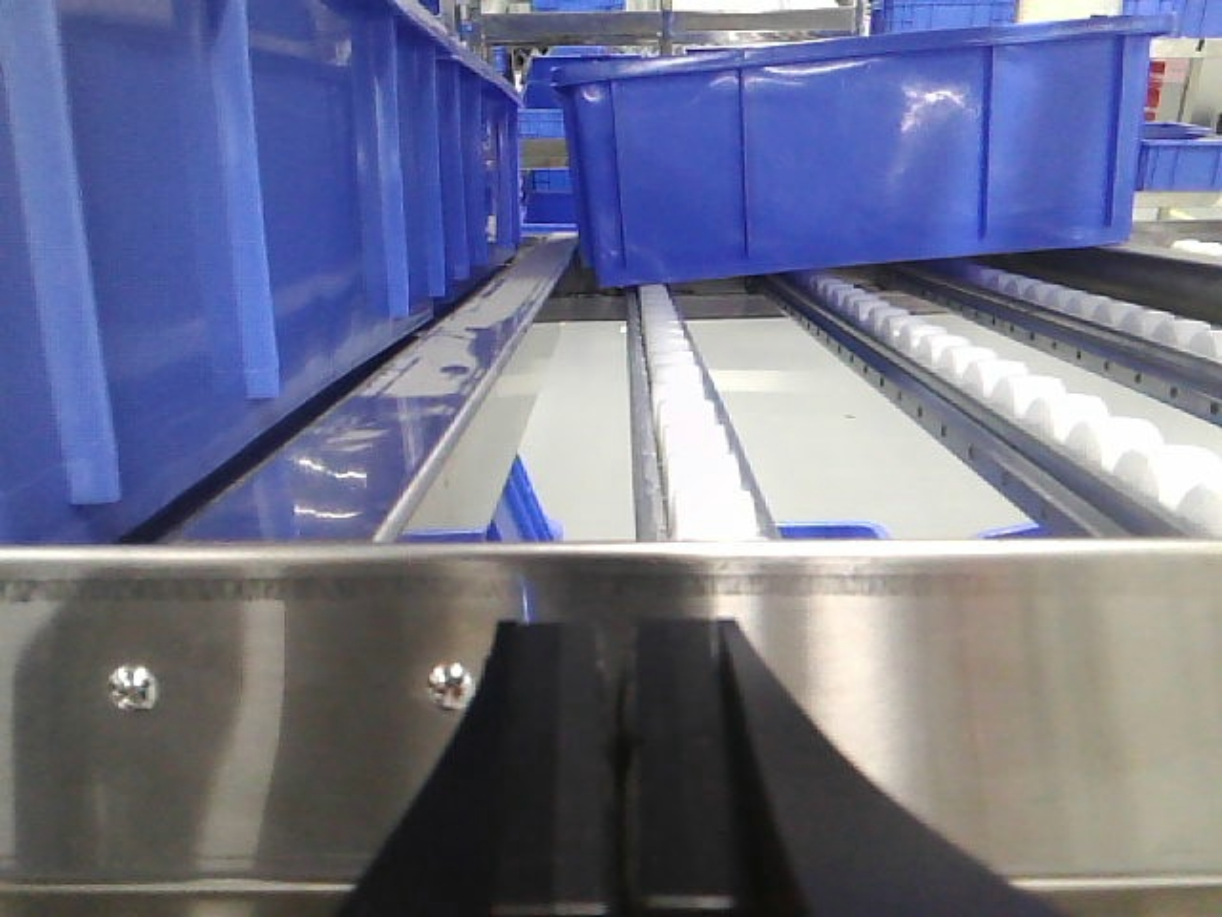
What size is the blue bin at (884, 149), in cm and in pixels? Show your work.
Actual span ~ 43.0 cm
Opposite edges: (573, 176), (1138, 127)
Span in the image = sqrt((1138 - 573)**2 + (176 - 127)**2) = 567 px
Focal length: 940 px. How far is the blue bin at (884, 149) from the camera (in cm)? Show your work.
Distance = focal length * actual span / span in the image = 940 * 43.0 / 567 = 71.3 cm
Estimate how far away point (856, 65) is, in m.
0.712
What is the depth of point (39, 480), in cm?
19.2
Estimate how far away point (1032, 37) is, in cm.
70.2
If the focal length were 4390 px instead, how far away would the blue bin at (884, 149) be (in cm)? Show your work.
Distance = focal length * actual span / span in the image = 4390 * 43.0 / 567 = 332.9 cm
